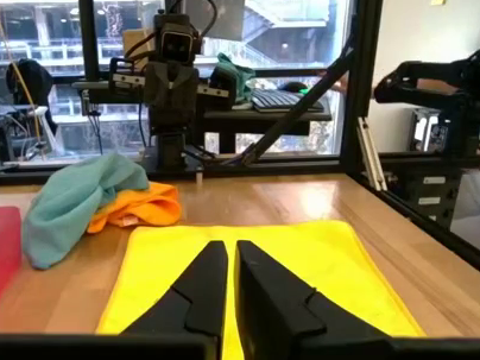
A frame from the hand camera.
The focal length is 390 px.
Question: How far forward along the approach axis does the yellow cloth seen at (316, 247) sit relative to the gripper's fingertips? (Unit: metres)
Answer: 0.342 m

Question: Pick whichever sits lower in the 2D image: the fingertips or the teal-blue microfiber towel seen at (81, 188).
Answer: the fingertips

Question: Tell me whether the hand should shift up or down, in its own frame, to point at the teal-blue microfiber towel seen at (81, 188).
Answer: down

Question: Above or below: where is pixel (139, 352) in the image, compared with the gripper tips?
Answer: below

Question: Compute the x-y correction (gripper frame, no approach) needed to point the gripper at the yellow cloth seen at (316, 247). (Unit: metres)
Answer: 0.141 m right; 0.178 m down

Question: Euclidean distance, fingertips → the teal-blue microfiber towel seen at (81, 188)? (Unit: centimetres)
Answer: 44.1 cm

